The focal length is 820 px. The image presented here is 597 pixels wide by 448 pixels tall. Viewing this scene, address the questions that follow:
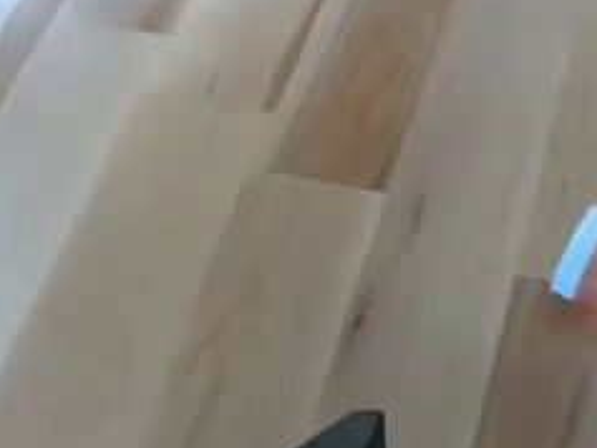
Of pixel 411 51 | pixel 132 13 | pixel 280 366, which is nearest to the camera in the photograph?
pixel 280 366

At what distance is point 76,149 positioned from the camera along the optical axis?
0.924 ft

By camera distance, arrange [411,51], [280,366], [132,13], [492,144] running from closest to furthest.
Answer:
1. [280,366]
2. [492,144]
3. [411,51]
4. [132,13]

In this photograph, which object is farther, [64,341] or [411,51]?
[411,51]

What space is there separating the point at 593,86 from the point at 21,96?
186 mm

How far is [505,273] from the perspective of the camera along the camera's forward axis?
8.95 inches

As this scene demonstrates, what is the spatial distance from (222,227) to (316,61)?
6.7 centimetres

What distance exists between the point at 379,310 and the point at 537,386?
50mm

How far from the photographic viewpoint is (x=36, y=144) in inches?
11.26

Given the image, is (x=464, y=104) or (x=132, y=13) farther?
(x=132, y=13)

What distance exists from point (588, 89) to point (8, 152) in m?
0.18

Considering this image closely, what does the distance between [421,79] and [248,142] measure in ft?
0.19

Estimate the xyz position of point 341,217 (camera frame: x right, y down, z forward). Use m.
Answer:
(0.014, -0.002, 0.248)

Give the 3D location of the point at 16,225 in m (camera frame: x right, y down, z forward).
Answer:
(-0.082, 0.001, 0.271)

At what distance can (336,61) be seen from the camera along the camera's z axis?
280 millimetres

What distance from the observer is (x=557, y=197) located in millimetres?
236

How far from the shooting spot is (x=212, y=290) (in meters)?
0.24

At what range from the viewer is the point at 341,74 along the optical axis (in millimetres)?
277

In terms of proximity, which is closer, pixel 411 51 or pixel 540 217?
pixel 540 217

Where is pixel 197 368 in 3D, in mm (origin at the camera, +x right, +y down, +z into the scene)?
(-27, 40, 233)

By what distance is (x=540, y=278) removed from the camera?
22.4 cm

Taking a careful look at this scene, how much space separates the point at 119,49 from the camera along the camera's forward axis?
301 mm
